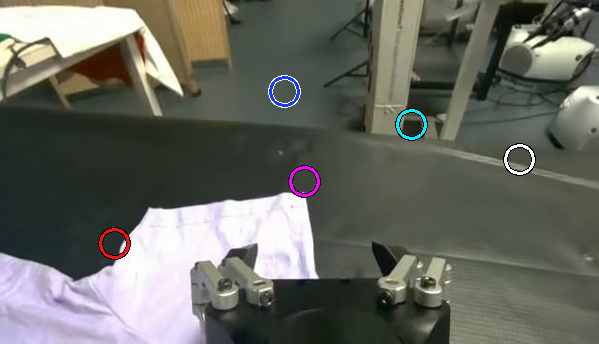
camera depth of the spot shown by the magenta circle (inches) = 12.5
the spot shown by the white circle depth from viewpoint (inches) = 12.9
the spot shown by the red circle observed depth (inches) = 10.7
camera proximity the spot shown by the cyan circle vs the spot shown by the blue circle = spot shown by the cyan circle
